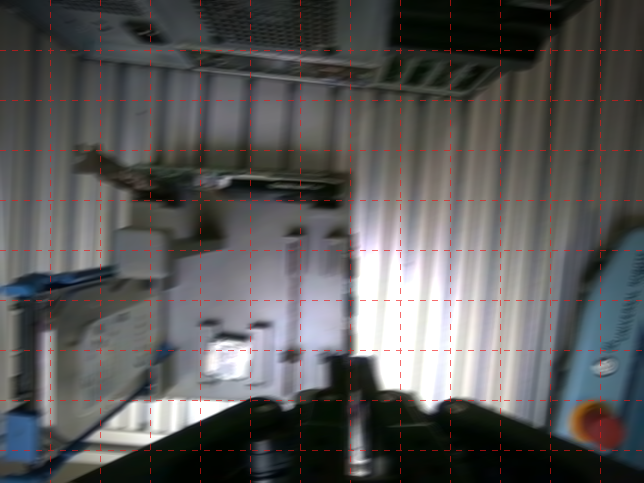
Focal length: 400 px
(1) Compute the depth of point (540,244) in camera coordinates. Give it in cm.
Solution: ~36.8 cm
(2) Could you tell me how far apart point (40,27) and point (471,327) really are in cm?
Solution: ~43.3 cm
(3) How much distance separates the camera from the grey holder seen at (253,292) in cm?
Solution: ~36.3 cm
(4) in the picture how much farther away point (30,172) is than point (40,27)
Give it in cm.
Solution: ~6.5 cm
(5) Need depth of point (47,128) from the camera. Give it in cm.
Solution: ~35.8 cm
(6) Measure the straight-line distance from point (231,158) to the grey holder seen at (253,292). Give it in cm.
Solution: ~12.3 cm
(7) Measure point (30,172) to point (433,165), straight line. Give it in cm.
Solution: ~36.8 cm
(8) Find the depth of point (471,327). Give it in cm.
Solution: ~37.2 cm
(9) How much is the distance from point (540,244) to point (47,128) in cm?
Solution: ~46.6 cm
